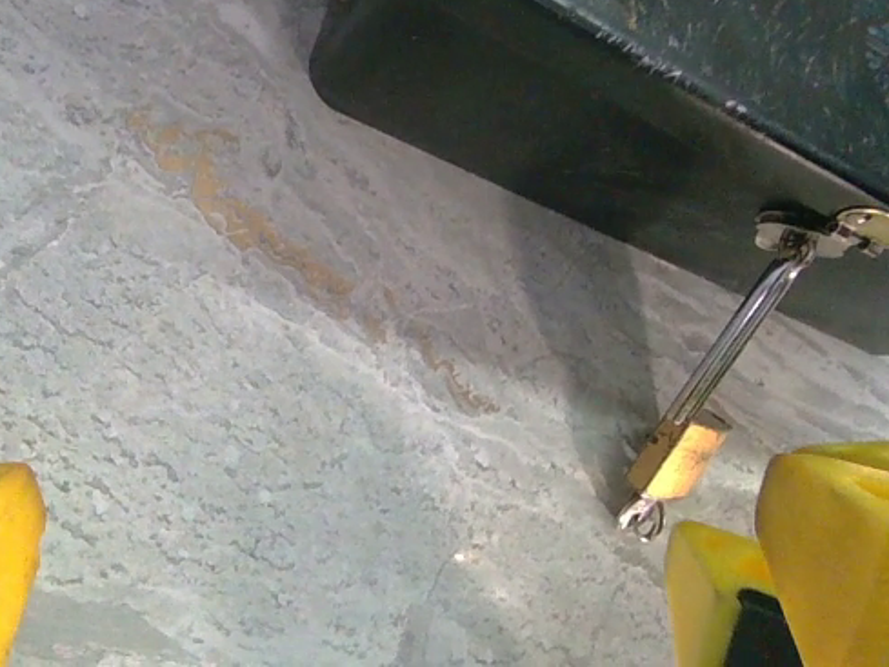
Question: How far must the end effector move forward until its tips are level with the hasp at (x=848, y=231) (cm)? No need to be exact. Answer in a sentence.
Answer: Measured along the approach axis, the fingertips are short of the hasp at (x=848, y=231) by 7 cm.

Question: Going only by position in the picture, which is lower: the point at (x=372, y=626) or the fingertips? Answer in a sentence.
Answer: The point at (x=372, y=626) is lower in the picture.

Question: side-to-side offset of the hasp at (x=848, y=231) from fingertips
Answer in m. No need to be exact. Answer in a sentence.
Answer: To line the gripper up with the hasp at (x=848, y=231), it needs to move 0.10 m to the right.

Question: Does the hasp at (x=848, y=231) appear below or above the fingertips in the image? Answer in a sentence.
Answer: In the image, the hasp at (x=848, y=231) is above the fingertips.

